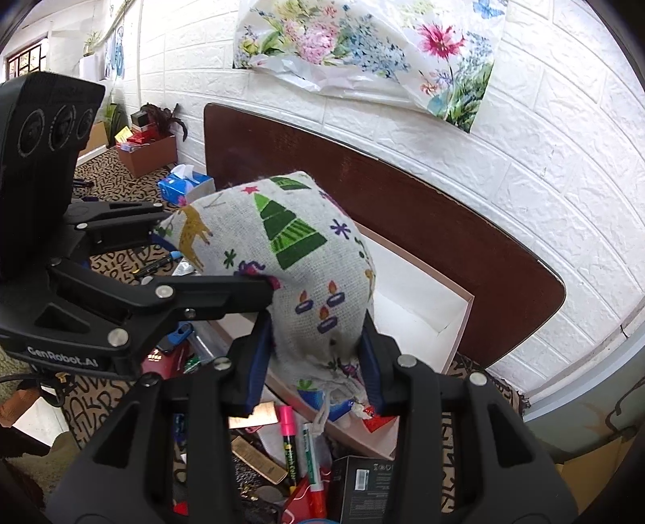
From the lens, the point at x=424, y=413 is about 5.1 centimetres away.
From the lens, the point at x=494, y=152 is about 23.9 centimetres away.
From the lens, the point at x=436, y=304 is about 36.3 centimetres away.
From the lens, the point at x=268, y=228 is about 10.3 centimetres away.
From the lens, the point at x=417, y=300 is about 38.9 centimetres away.
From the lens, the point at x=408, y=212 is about 33.4 centimetres away.
